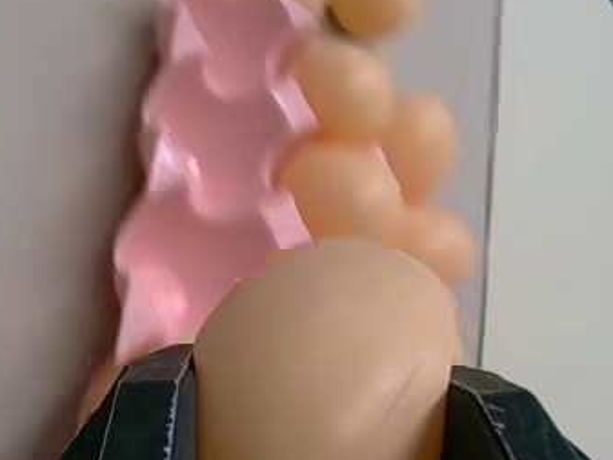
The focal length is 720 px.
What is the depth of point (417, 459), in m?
0.09
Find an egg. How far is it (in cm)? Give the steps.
Position in the image: (324, 355)
Opposite edges: (199, 406), (442, 406)
Apparent size = 442 - 199 = 243 px
Physical size ≈ 2.9 cm
Distance = focal length * physical size / apparent size = 720 * 2.9 / 243 = 8.6 cm
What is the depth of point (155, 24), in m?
0.24
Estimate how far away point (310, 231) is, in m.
0.22
